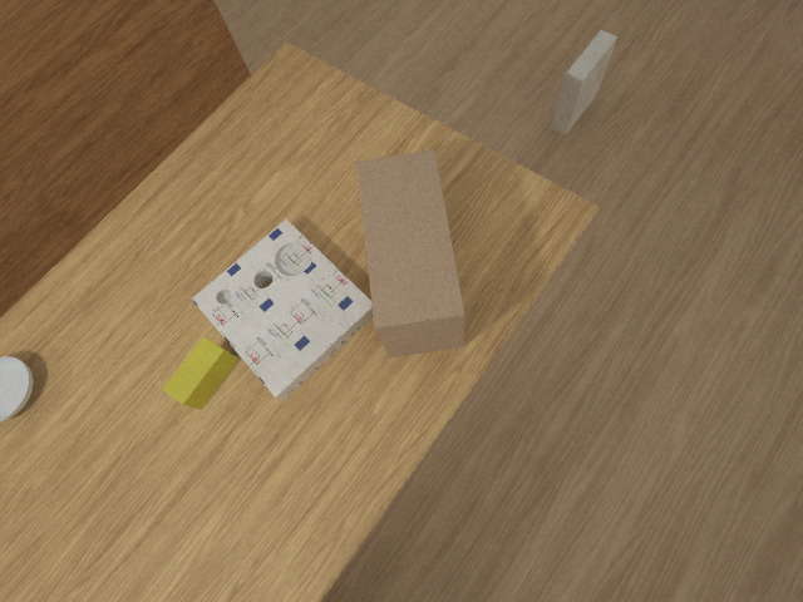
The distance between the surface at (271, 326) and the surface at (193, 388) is 0.11m.
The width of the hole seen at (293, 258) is 0.05m.
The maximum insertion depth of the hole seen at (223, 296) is 0.01m.
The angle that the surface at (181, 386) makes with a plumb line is 90 deg.
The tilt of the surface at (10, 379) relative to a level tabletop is 0 deg.
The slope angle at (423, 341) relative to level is 90 deg.
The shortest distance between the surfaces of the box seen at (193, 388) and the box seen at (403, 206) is 0.18m.
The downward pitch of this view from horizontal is 68 deg.
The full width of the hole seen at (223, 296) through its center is 0.02m.
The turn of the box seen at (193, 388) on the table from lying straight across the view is 57 deg.
